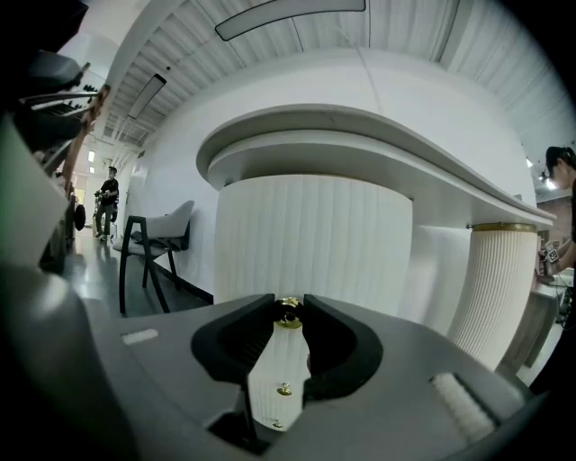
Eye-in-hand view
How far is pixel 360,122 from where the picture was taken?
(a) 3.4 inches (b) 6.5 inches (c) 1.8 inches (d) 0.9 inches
a
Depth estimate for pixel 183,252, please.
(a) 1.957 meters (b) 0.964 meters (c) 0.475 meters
b
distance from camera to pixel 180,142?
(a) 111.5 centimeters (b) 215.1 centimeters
a
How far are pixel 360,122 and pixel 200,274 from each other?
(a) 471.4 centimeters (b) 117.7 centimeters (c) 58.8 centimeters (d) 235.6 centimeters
b
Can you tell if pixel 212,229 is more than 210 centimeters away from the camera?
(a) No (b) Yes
a
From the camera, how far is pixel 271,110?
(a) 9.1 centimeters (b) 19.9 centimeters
a
